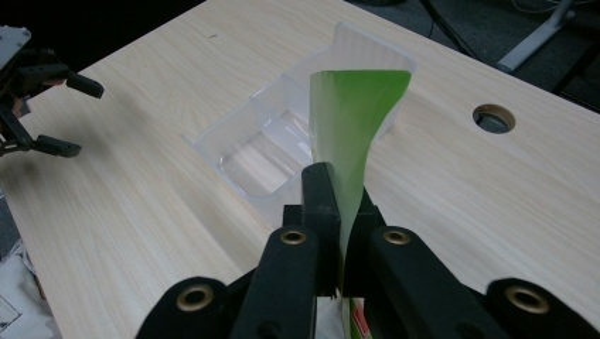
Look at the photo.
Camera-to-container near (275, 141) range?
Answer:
I'd estimate 39.9 cm.
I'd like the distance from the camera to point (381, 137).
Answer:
Approximately 38.6 cm.
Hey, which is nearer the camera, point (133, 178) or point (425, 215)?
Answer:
Looks like point (425, 215).
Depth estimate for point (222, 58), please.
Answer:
That's 49.9 cm.
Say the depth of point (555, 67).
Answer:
The camera is 123.9 cm from point (555, 67).
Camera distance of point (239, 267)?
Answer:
Estimated at 31.7 cm.
